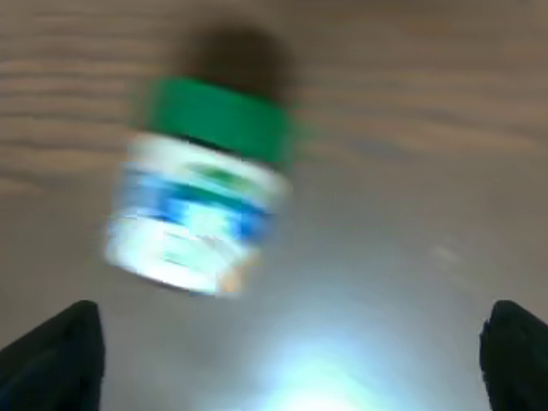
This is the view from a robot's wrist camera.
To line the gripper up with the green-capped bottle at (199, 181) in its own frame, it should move 39 millimetres to the left and 36 millimetres down.
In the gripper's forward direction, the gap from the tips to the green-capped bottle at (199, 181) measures 115 millimetres.
